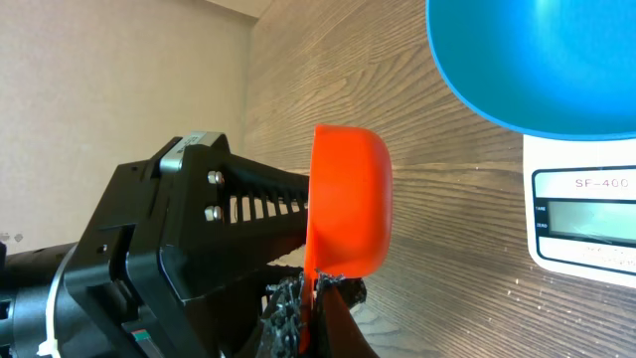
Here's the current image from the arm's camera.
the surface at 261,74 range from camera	73.6 centimetres
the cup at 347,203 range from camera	9.9 centimetres
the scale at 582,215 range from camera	17.9 centimetres
